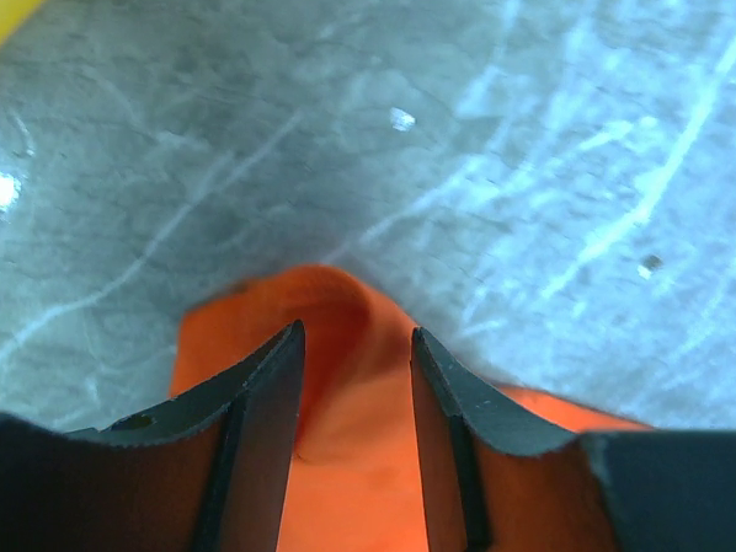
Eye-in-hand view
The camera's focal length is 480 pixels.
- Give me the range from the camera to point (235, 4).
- 12.0 centimetres.
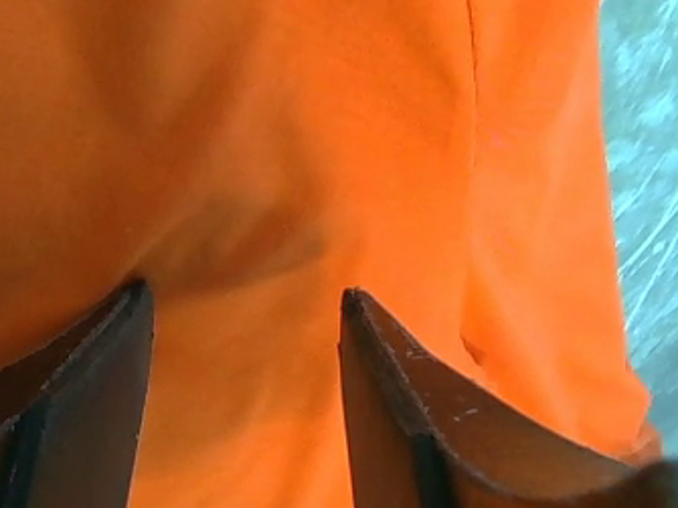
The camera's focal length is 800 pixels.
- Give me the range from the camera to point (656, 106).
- 26.1 centimetres.
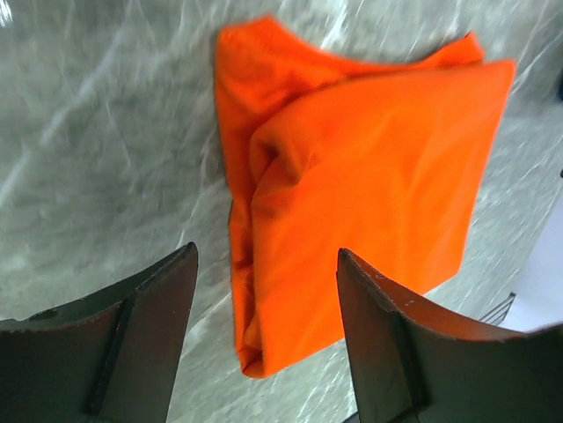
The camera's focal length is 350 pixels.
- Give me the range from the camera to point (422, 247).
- 26.6 centimetres.
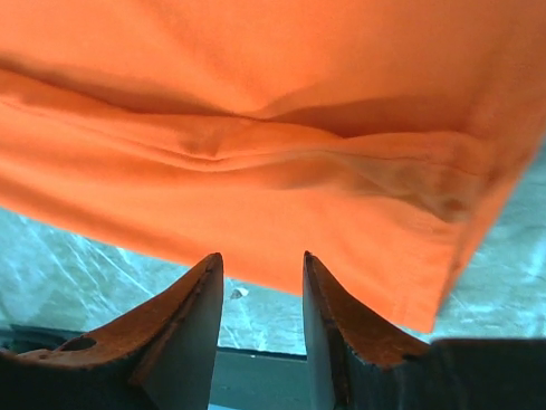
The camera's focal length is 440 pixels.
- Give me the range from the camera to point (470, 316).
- 19.7 centimetres.
